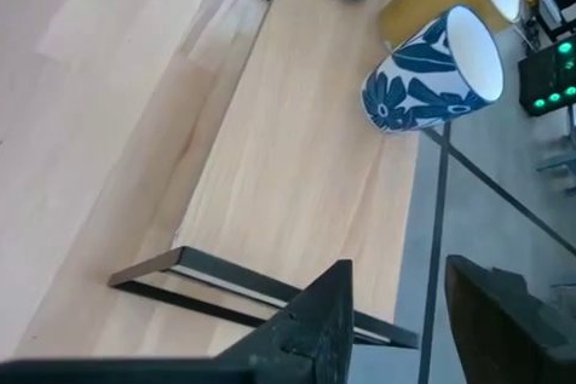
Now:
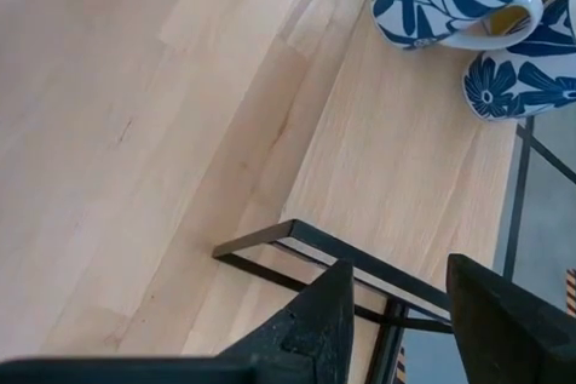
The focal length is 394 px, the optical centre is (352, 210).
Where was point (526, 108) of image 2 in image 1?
[419, 121]
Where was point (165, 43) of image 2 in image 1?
[44, 54]
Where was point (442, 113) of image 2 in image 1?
[345, 129]
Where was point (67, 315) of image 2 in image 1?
out of view
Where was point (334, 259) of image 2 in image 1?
[232, 285]
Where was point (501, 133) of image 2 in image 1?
[404, 145]
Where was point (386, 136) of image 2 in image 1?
[288, 153]
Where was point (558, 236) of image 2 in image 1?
[477, 237]
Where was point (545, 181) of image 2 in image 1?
[462, 185]
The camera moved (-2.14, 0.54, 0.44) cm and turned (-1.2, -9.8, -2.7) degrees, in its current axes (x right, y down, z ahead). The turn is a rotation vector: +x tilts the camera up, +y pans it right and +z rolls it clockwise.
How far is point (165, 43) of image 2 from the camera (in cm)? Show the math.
Match in image 1: (44, 54)
Lens distortion: small
With the camera's turn undone = (44, 54) rotated by (1.2, 9.8, 2.7) degrees = (145, 50)
Disparity in x = 145 - 165 = -20 px
Pixels from centre = 145 - 352 = -207 px
Depth = (focal length × move right - pixels from centre × move ahead) / disparity = (394 × (-2.14) - (-207) × 0.44) / (-20) = (-843.16 - (-91.08)) / (-20) = -752.08 / (-20) = 37.6 cm
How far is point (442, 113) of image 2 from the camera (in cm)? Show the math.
Match in image 1: (345, 129)
Lens distortion: small
With the camera's turn undone = (345, 129) rotated by (1.2, 9.8, 2.7) degrees = (417, 121)
Disparity in x = 417 - 442 = -25 px
Pixels from centre = 417 - 352 = 65 px
Depth = (focal length × move right - pixels from centre × move ahead) / disparity = (394 × (-2.14) - 65 × 0.44) / (-25) = (-843.16 - 28.6) / (-25) = -871.76 / (-25) = 34.9 cm
